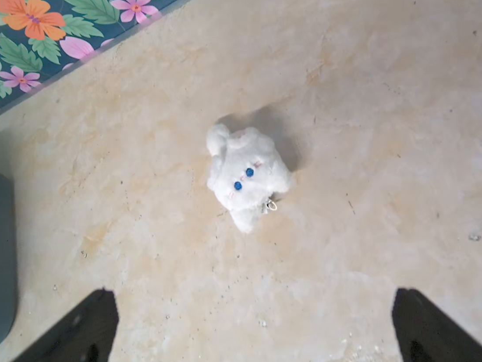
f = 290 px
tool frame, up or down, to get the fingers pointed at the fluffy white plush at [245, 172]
down
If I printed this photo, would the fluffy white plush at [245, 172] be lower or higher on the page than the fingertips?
higher
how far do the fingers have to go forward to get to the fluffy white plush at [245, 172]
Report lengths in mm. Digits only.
155
